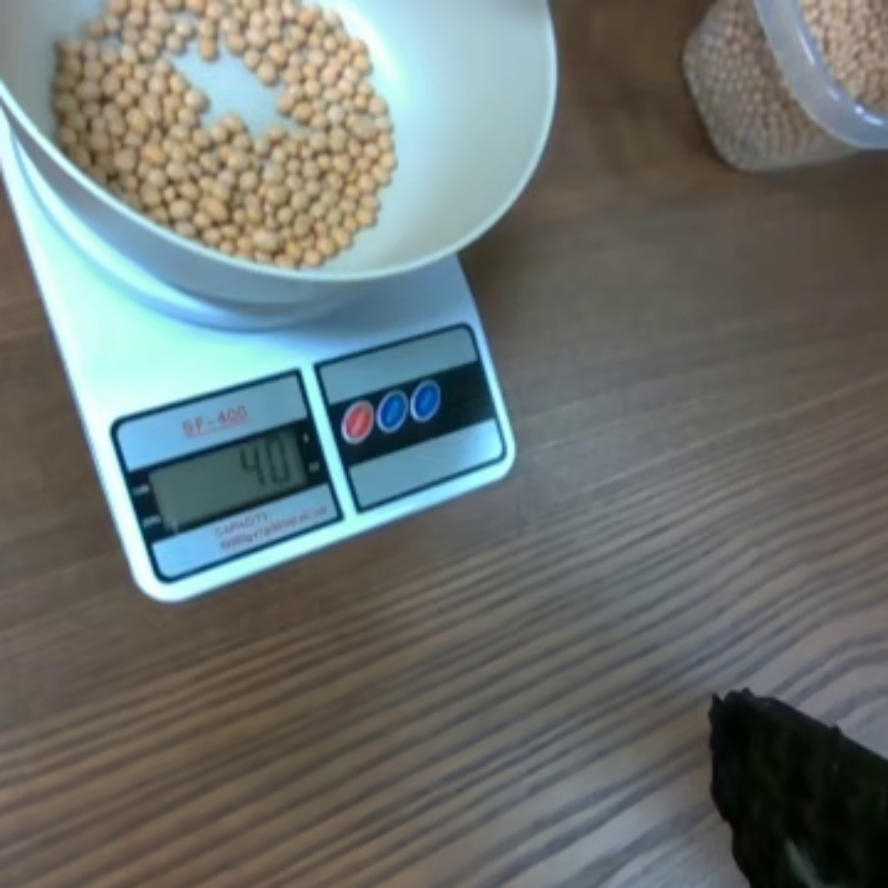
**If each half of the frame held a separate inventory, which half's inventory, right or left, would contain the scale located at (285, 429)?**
left

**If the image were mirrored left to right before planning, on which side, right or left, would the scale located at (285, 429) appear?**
right

